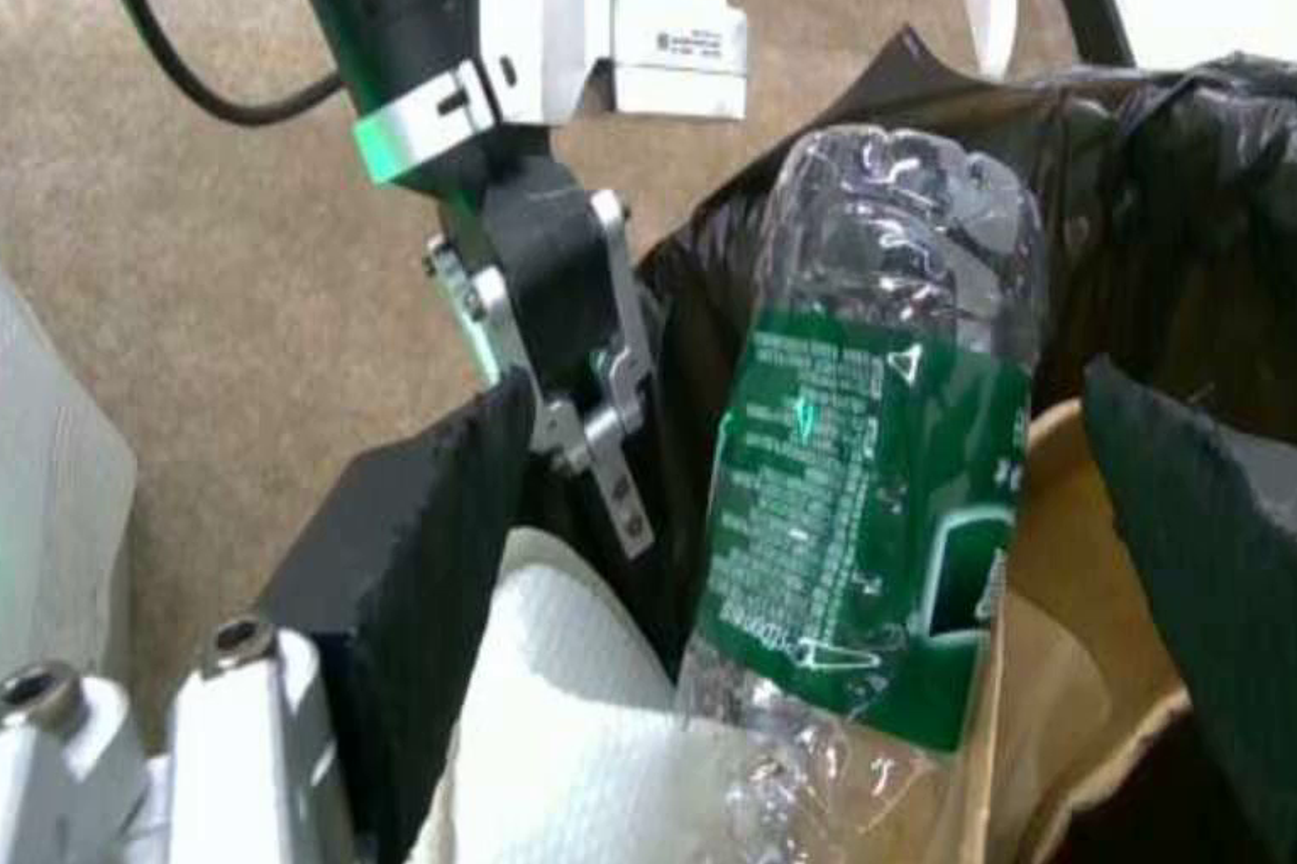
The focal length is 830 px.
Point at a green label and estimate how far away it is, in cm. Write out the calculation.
Position in the image: (867, 473)
Edge pixels: (714, 498), (1002, 557)
Span in pixels = sqrt((1002 - 714)**2 + (557 - 498)**2) = 294 px
Physical span ~ 5.6 cm
Distance from the camera = focal length * physical span / span in pixels = 830 * 5.6 / 294 = 15.8 cm
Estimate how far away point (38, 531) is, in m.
0.331
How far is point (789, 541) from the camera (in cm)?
15.6
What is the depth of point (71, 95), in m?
0.580
